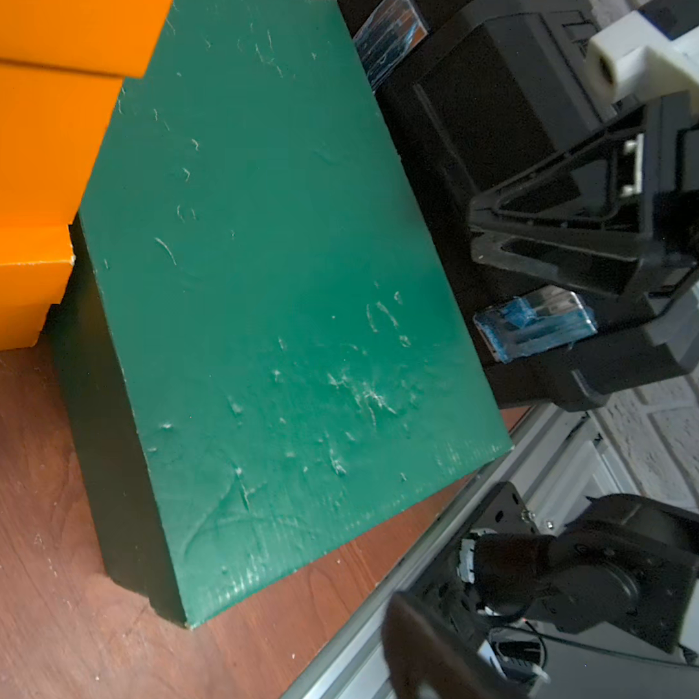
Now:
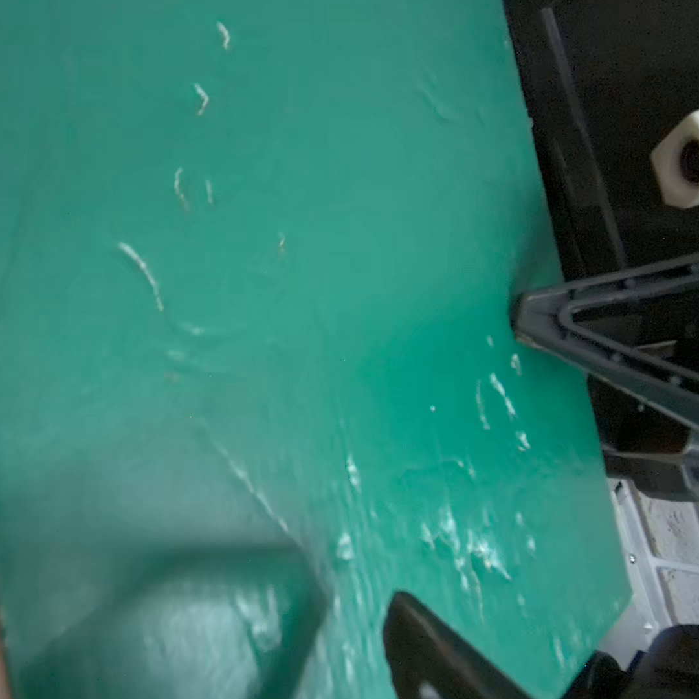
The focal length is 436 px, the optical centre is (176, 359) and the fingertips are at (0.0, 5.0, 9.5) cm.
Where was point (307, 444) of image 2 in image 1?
[255, 328]
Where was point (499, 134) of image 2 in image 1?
[373, 166]
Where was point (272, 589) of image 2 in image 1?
[237, 389]
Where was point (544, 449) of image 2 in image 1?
[424, 347]
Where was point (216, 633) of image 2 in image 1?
[206, 399]
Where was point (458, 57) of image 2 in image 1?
[345, 126]
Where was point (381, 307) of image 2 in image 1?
[300, 265]
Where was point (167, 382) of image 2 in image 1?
[182, 295]
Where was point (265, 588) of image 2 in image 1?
[234, 388]
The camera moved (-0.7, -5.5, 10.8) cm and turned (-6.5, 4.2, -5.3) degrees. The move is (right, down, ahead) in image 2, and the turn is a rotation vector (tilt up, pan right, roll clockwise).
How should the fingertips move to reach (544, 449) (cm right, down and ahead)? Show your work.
Match in image 1: (424, 347)
Lens distortion: small
Corrected for the turn = (424, 347) rotated by (6.5, -4.2, 5.3) degrees = (387, 319)
Parallax in x = 387 - 544 = -157 px
Pixels from centre = 387 - 176 = 211 px
Depth = (focal length × move right - pixels from centre × move ahead) / parallax = (436 × (-0.7) - 211 × 10.8) / (-157) = (-305.2 - 2278.8) / (-157) = -2584 / (-157) = 16.5 cm
Right of the camera ≈ 14.0 cm
Down from the camera ≈ 3.2 cm
Offset = (right, down, depth) - fingertips = (14.0, 3.2, 16.5) - (0.0, 5.0, 9.5) = (14.0, -1.8, 7.0) cm
Would the fingertips close on that exact spot? no
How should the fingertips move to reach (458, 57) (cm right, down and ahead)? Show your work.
Match in image 1: (345, 126)
Lens distortion: small
Corrected for the turn = (345, 126) rotated by (6.5, -4.2, 5.3) degrees = (343, 82)
Parallax in x = 343 - 458 = -115 px
Pixels from centre = 343 - 176 = 167 px
Depth = (focal length × move right - pixels from centre × move ahead) / parallax = (436 × (-0.7) - 167 × 10.8) / (-115) = (-305.2 - 1803.6) / (-115) = -2108.8 / (-115) = 18.3 cm
Right of the camera ≈ 11.9 cm
Down from the camera ≈ -11.9 cm
Offset = (right, down, depth) - fingertips = (11.9, -11.9, 18.3) - (0.0, 5.0, 9.5) = (11.9, -16.9, 8.8) cm
Would the fingertips close on that exact spot? no
